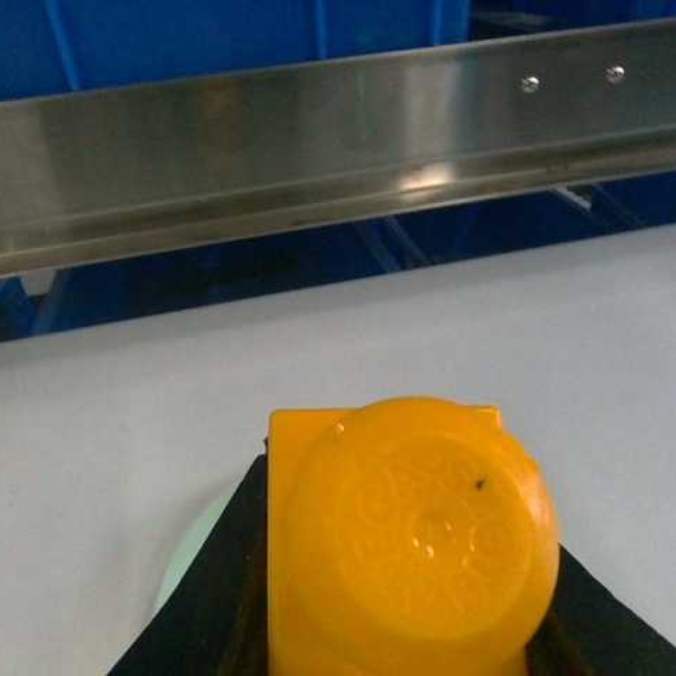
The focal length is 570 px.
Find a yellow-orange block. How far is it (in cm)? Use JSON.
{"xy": [411, 542], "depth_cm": 5.9}
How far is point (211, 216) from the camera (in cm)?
35.9
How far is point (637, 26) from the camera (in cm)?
33.6
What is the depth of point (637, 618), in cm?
6.5
